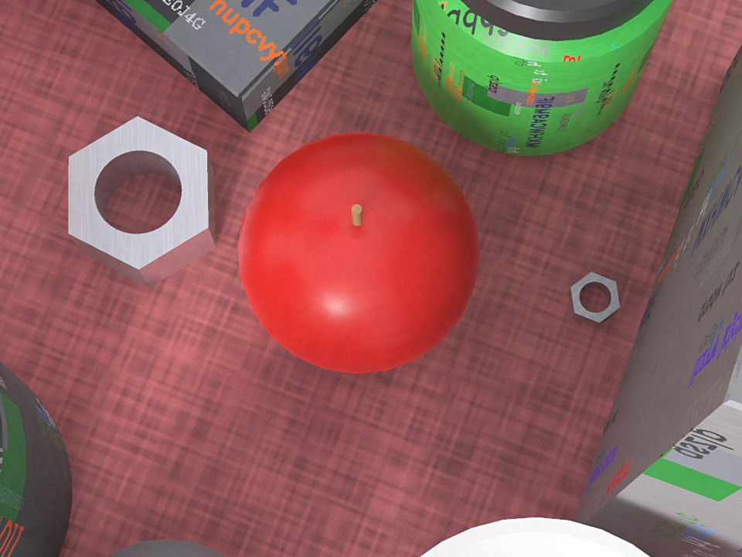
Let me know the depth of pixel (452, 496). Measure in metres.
0.443
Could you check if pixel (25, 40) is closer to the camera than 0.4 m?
No.
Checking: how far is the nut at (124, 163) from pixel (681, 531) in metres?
0.190
